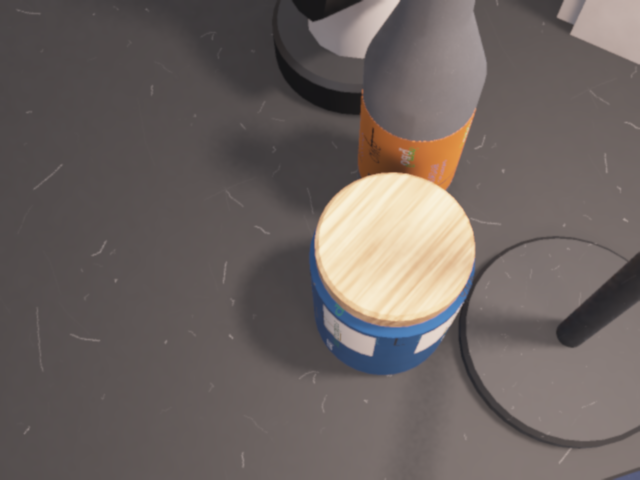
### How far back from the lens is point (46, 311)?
Roughly 44.0 cm

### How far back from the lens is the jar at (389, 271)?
Roughly 32.4 cm

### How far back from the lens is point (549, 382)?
Roughly 40.3 cm

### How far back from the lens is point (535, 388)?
Roughly 40.2 cm

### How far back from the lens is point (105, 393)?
Roughly 42.0 cm

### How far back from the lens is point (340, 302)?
Roughly 32.6 cm

